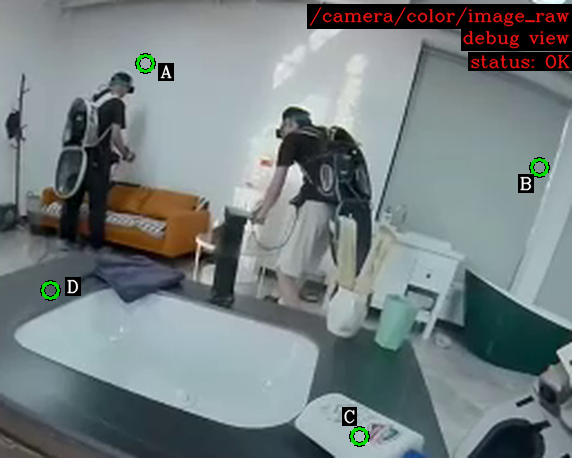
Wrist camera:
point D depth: 55 cm.
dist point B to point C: 374 cm.
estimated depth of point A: 359 cm.
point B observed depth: 297 cm.
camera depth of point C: 26 cm.
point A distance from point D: 377 cm.
